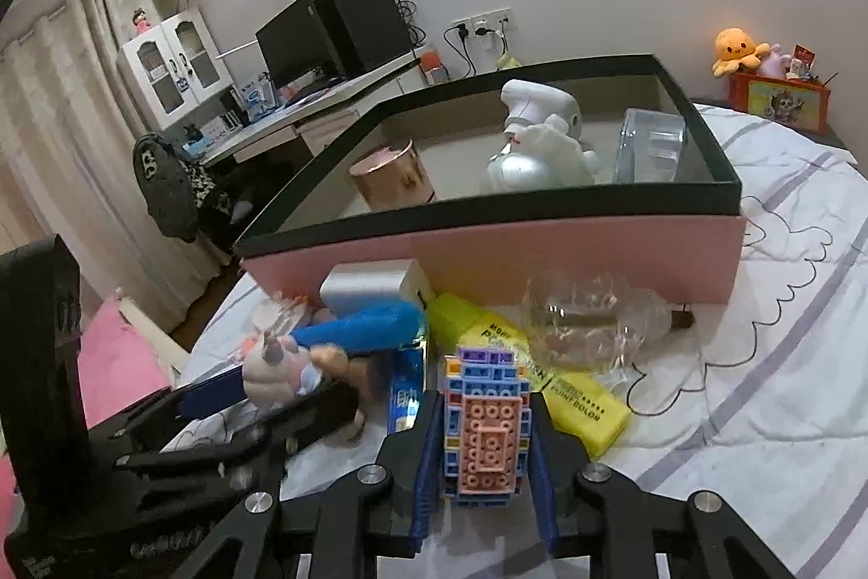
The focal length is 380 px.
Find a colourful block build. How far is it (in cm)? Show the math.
Location: (486, 391)
Edge pixels: (444, 427), (531, 427)
Apparent size = 531 - 444 = 87 px
True size ≈ 2.3 cm
Distance = focal length × true size / apparent size = 380 × 2.3 / 87 = 10.0 cm
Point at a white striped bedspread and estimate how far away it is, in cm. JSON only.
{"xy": [754, 416], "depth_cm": 10.4}
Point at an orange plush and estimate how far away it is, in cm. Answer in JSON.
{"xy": [737, 50], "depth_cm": 68.2}
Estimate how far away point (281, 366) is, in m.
0.149
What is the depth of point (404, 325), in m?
0.138
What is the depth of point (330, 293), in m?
0.173
